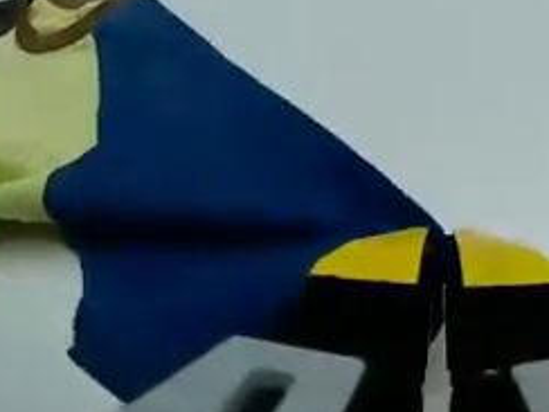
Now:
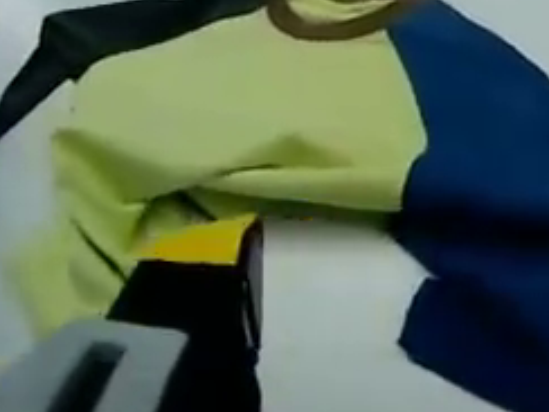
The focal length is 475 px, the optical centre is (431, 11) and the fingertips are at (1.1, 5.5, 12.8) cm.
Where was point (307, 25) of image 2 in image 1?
[39, 38]
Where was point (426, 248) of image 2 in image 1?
[86, 257]
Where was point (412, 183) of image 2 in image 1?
[52, 191]
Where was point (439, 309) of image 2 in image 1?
[99, 317]
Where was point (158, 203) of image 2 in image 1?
out of view
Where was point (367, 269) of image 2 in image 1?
[52, 279]
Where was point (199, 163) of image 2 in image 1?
out of view
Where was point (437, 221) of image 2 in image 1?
[91, 229]
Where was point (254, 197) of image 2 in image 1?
out of view
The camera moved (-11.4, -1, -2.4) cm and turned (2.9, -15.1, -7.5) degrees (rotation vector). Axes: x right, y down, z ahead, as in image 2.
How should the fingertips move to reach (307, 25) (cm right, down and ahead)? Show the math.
Match in image 1: (39, 38)
Lens distortion: too large to triangulate
Depth ≈ 33.5 cm
Right of the camera ≈ -9.0 cm
Down from the camera ≈ 1.1 cm
From the fingertips = (right, down, depth) - fingertips = (-9.0, 1.1, 33.5) - (1.1, 5.5, 12.8) = (-10.1, -4.4, 20.7) cm
Between the fingers? no
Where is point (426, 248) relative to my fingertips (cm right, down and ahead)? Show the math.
Match in image 1: (86, 257)
Lens distortion: too large to triangulate
Depth ≈ 19.0 cm
Right of the camera ≈ -0.2 cm
Down from the camera ≈ 10.4 cm
From the fingertips = (right, down, depth) - fingertips = (-0.2, 10.4, 19.0) - (1.1, 5.5, 12.8) = (-1.3, 4.9, 6.2) cm
Between the fingers? no
